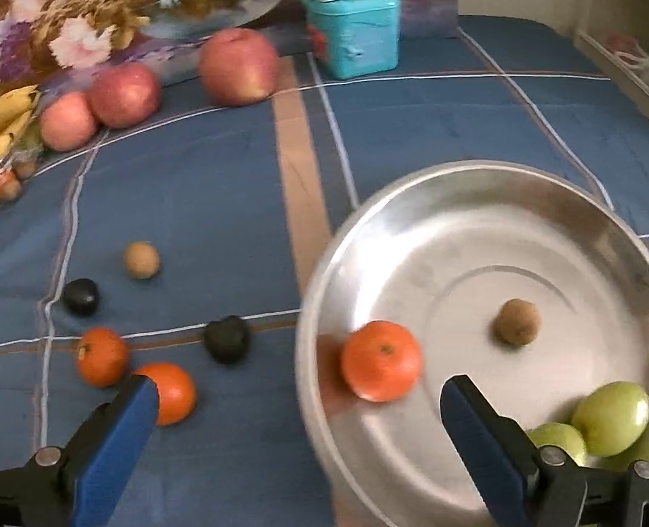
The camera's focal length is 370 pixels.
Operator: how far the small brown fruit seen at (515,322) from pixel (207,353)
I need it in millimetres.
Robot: 183mm
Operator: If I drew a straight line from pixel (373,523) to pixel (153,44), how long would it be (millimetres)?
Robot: 482mm
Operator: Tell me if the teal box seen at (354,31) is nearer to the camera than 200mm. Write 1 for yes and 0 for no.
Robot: 0
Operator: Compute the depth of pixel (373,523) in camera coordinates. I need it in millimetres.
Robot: 131mm
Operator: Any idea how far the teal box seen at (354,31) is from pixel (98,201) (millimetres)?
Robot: 287mm
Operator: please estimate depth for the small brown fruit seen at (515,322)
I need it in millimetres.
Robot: 188mm
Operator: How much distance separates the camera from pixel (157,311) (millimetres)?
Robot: 232mm
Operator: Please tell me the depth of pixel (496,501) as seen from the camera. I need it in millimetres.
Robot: 67mm
